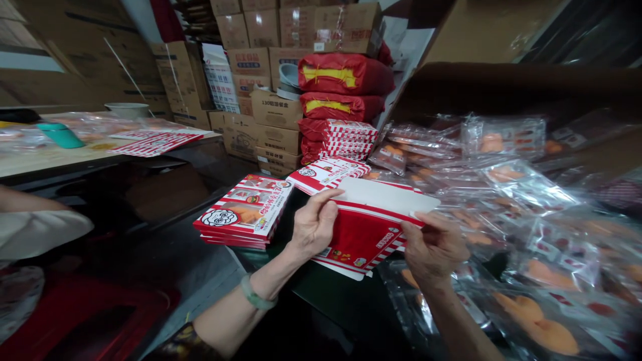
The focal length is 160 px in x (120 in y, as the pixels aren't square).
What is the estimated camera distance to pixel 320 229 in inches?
7.55

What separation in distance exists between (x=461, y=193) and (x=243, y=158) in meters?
1.96

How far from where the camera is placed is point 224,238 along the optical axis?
0.980 feet

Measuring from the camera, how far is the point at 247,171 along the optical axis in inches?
78.34

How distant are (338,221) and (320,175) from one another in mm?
265

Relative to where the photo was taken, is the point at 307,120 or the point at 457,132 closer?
the point at 457,132

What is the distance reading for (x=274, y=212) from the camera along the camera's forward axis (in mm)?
315

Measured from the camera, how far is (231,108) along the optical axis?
1.82 m

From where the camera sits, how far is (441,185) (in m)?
0.48

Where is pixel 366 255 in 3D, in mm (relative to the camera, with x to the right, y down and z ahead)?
(86, 172, 266)

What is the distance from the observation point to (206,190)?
1277mm

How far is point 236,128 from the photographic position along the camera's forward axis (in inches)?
66.14

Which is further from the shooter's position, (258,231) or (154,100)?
(154,100)

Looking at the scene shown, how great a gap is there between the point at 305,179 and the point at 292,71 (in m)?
1.23

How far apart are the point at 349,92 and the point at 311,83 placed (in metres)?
0.26

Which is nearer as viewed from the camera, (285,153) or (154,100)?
(285,153)

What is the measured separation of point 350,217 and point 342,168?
32.2 centimetres

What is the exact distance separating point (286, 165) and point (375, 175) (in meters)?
1.13

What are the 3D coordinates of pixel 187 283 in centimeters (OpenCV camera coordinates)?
(-67.1, 72.0, 81.1)

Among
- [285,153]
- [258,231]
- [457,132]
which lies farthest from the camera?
[285,153]

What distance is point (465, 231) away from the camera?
0.40 metres

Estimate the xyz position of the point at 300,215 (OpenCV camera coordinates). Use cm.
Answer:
(-1.9, 5.8, 19.3)

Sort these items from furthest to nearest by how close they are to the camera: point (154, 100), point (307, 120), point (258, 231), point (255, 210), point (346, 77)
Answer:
point (154, 100) > point (307, 120) > point (346, 77) > point (255, 210) > point (258, 231)
